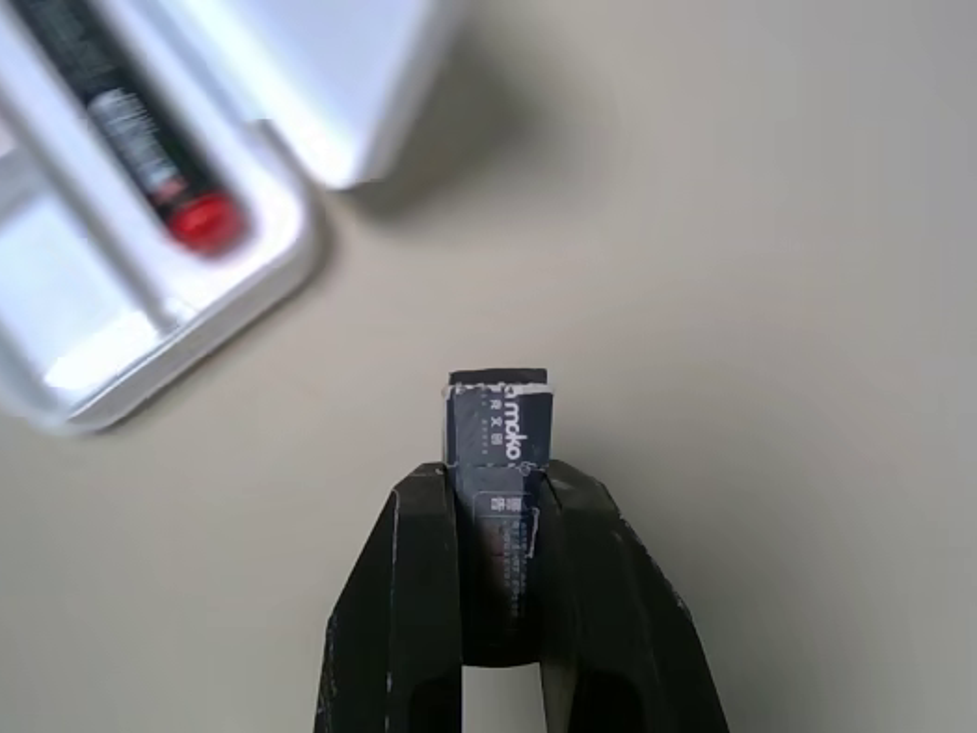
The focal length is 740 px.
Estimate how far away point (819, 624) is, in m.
0.187
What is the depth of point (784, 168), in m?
0.193
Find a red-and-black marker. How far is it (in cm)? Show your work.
Pixel: (177, 185)
Endpoints: (102, 137), (155, 98)
Apparent size = √((155 − 102)² + (137 − 98)²) = 66 px
Physical size ≈ 1.5 cm
Depth = focal length × physical size ÷ apparent size = 740 × 1.5 ÷ 66 = 16.8 cm
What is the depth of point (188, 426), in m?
0.183
